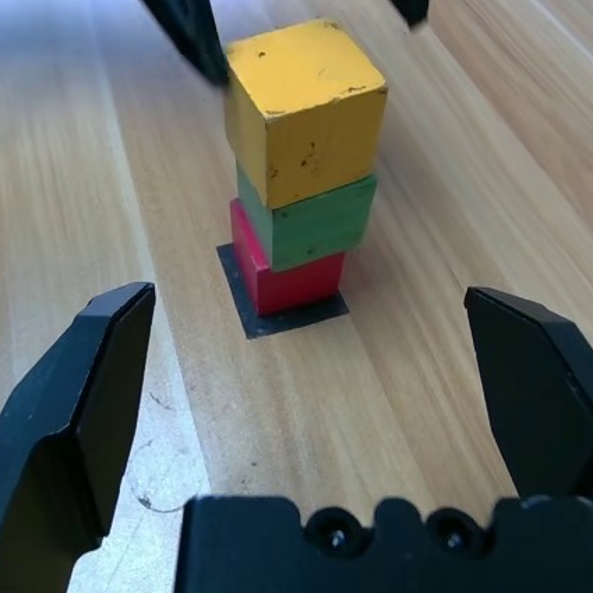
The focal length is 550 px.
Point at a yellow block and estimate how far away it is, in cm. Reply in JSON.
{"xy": [307, 95], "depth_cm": 15.9}
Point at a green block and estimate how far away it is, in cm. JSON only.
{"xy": [323, 225], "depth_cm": 20.5}
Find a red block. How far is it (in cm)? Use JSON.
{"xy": [307, 283], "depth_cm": 24.4}
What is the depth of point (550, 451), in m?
0.093
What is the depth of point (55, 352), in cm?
9.3
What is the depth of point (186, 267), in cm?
27.1
